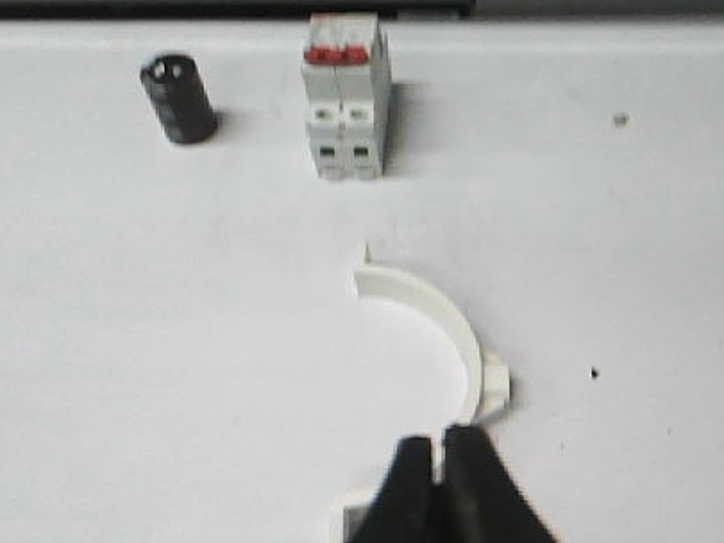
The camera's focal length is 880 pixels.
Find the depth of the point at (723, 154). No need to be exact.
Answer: 459 millimeters
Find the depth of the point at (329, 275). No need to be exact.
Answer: 442 millimeters
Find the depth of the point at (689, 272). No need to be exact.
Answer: 418 millimeters
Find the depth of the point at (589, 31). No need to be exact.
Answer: 528 millimeters
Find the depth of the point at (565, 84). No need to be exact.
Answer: 503 millimeters
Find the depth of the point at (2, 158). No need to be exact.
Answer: 515 millimeters
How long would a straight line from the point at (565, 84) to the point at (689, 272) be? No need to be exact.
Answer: 144 millimeters
